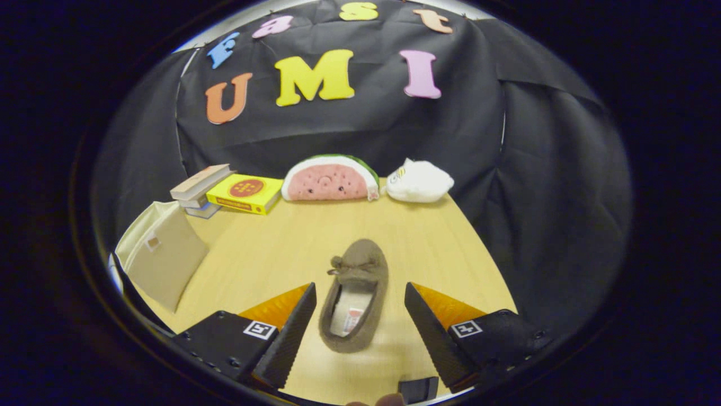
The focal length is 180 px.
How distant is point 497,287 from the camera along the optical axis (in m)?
0.25

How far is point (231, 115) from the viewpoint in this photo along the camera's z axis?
0.62 m

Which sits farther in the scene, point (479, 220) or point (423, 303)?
point (479, 220)

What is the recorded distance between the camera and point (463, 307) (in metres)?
0.09

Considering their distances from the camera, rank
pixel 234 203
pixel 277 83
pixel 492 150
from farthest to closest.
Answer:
pixel 492 150 > pixel 277 83 > pixel 234 203

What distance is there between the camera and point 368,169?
54.7 cm

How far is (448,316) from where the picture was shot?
0.08m

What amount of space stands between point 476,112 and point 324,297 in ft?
3.12

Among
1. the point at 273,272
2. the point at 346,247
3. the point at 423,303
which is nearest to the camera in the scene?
the point at 423,303

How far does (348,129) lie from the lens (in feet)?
2.32

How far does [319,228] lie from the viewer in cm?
44.5

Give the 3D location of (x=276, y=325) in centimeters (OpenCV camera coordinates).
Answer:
(-5.1, 7.9, 7.1)

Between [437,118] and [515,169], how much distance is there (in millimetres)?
445

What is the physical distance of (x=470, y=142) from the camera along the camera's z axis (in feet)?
2.29

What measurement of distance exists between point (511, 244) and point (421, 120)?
0.76 m

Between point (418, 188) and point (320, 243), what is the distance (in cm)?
31.0

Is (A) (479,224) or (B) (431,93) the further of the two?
(A) (479,224)

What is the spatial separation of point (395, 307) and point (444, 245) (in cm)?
21.2

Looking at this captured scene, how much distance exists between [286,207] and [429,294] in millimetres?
525

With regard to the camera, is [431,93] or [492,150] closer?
[431,93]

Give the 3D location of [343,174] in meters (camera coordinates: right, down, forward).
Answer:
(-0.065, -0.102, 0.513)

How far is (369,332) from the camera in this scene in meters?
0.20

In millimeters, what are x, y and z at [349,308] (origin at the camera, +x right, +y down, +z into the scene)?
(-23, 169, 219)
